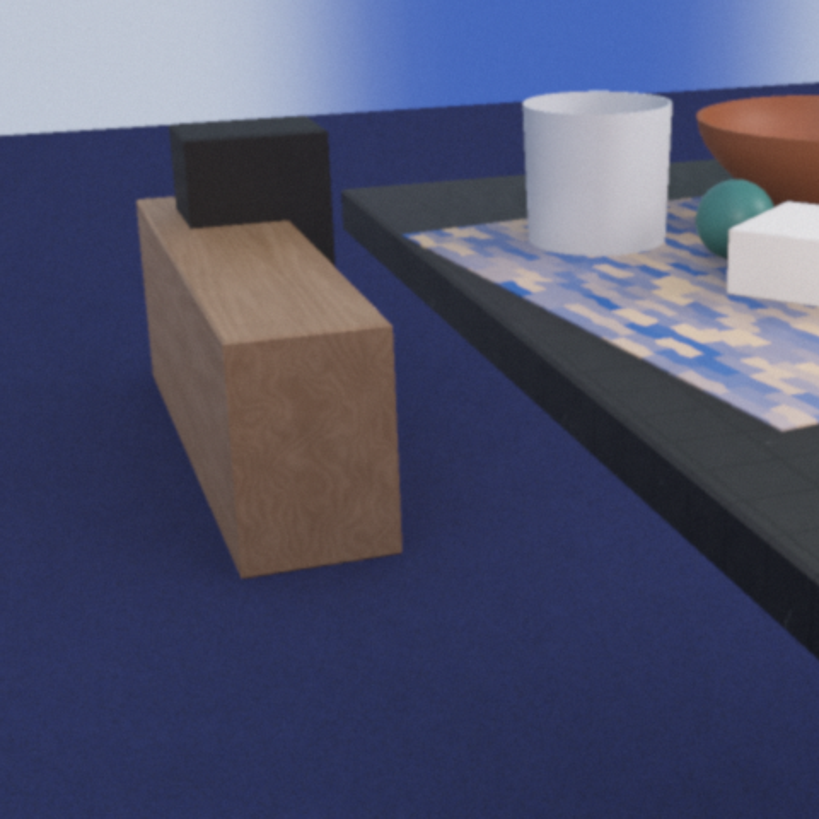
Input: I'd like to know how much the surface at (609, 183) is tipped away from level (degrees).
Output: 88
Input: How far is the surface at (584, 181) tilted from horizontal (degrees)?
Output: 88
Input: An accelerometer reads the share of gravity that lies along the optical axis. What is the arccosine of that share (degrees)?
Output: 70
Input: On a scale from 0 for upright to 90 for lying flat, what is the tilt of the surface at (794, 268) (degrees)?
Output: 0
